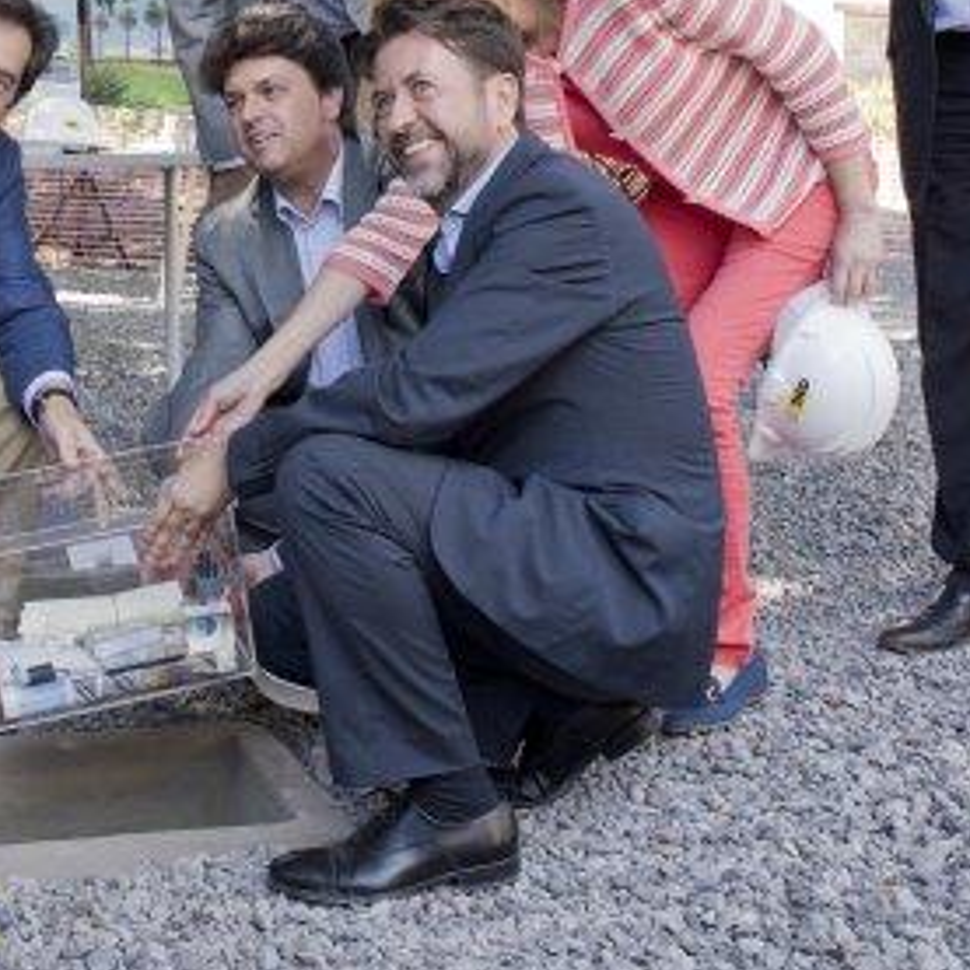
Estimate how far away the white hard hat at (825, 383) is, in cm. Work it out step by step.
Opposite edges: (825, 285), (825, 460)
True span ~ 32.3 cm
Span in pixels = 460 - 285 = 175 px
Focal length ~ 1890 px
Distance = focal length * true span / span in pixels = 1890 * 32.3 / 175 = 348.8 cm
